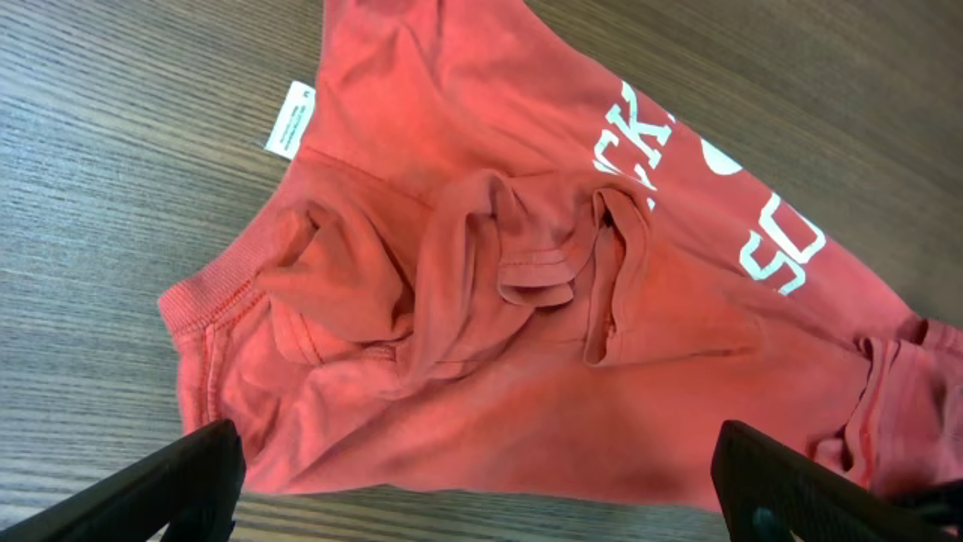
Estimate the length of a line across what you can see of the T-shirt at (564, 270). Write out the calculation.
Actual size: about 21.6 cm
Opposite edges: (557, 495), (572, 49)
Size in the image = sqrt((572 - 557)^2 + (495 - 49)^2) = 446 px
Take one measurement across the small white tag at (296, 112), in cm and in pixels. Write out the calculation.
Actual size: about 3.2 cm
Opposite edges: (279, 153), (307, 87)
Size in the image = sqrt((307 - 279)^2 + (153 - 87)^2) = 72 px
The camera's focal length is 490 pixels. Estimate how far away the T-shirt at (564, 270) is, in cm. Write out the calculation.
Distance from the camera = focal length * actual size / size in the image = 490 * 21.6 / 446 = 23.7 cm
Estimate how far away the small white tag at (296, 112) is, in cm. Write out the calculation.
Distance from the camera = focal length * actual size / size in the image = 490 * 3.2 / 72 = 21.8 cm
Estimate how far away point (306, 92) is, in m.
0.210
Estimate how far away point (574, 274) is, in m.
0.226
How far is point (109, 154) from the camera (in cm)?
18.4
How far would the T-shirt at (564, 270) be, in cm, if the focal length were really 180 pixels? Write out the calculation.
Distance from the camera = focal length * actual size / size in the image = 180 * 21.6 / 446 = 8.7 cm
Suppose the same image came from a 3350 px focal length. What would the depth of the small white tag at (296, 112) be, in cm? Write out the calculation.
Distance from the camera = focal length * actual size / size in the image = 3350 * 3.2 / 72 = 148.9 cm
